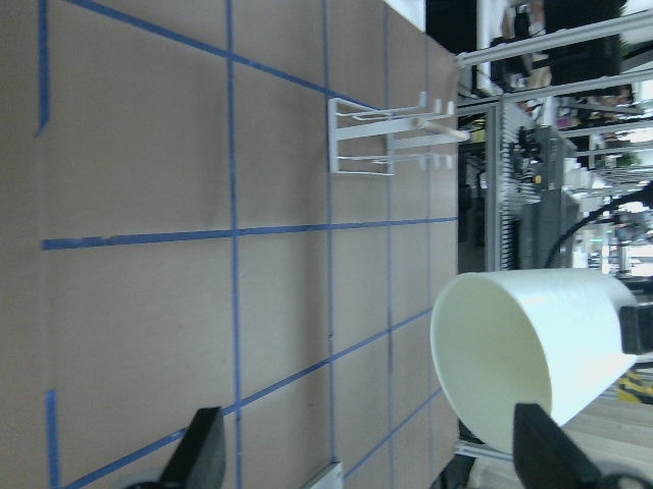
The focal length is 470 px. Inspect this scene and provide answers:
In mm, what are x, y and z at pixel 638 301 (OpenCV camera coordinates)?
(187, 33, 285)

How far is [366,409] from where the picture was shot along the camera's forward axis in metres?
0.972

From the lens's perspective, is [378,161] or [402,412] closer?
[378,161]

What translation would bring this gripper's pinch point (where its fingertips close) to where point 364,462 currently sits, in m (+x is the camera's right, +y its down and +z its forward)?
(0.059, 0.382, 0.801)

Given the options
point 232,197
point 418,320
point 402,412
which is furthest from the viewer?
point 418,320

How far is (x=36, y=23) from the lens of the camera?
17.11 inches

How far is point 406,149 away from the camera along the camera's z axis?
112.7 centimetres

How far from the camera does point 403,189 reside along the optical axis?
111.1cm

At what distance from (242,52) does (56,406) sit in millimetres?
498

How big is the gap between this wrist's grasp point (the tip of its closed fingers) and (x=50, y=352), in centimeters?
39.9

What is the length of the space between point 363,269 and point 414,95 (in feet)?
1.604

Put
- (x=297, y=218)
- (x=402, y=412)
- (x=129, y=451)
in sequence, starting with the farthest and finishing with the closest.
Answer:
(x=402, y=412), (x=297, y=218), (x=129, y=451)

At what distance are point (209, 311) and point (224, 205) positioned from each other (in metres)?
0.142

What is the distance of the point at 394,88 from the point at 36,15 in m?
0.776

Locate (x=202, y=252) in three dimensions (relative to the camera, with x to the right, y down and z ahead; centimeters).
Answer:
(-16.2, 0.7, 60.4)

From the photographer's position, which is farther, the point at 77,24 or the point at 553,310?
the point at 77,24

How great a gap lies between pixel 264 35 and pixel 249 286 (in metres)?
0.375

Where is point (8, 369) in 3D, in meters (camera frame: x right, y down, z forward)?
(-0.283, 0.109, 0.415)

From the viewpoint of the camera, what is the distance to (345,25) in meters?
0.890

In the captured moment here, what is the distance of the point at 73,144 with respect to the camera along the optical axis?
1.526 feet

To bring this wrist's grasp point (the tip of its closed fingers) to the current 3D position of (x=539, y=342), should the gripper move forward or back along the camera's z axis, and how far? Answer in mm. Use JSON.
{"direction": "forward", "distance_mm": 102}

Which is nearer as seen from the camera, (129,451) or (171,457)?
(171,457)

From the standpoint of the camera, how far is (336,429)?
2.869ft

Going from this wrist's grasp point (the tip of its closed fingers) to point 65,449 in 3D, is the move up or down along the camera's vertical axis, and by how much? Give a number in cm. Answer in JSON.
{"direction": "down", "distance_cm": 14.0}

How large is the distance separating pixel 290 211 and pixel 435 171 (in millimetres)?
646

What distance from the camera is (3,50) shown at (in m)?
0.412

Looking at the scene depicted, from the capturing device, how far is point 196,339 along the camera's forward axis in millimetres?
596
